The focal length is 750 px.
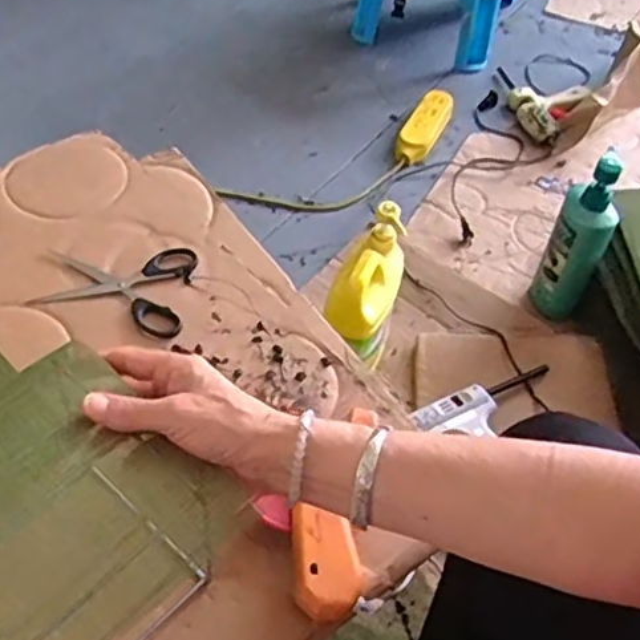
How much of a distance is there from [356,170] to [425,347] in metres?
0.432

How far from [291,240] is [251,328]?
0.581 m

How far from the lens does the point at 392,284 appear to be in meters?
0.940

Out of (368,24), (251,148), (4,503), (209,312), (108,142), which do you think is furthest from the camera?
(368,24)

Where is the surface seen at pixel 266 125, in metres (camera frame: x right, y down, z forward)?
(-0.098, -0.351, 1.402)

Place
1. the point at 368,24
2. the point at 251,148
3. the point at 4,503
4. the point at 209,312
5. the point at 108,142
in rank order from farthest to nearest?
the point at 368,24, the point at 251,148, the point at 108,142, the point at 209,312, the point at 4,503

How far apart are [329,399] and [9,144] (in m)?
0.988

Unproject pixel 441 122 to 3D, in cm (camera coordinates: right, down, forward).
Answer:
(22.1, -35.7, 141.5)

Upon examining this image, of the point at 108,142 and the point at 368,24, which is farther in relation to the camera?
the point at 368,24

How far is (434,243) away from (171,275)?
643 mm

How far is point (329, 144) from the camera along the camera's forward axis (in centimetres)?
139.2

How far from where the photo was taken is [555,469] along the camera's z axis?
0.390 meters

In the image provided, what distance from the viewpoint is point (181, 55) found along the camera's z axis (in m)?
1.465

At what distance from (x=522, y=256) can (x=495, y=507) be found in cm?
89.2

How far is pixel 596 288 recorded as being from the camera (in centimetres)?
106.7

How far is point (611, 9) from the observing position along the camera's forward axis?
5.470 ft

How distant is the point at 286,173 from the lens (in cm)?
134.9

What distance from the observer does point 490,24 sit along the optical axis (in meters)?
1.505

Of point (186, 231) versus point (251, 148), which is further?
point (251, 148)

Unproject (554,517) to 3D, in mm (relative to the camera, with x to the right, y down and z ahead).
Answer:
(120, 101, 382)

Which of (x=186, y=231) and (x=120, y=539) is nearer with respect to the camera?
(x=120, y=539)

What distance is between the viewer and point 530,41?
161.3 centimetres

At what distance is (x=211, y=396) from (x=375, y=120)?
3.612 feet
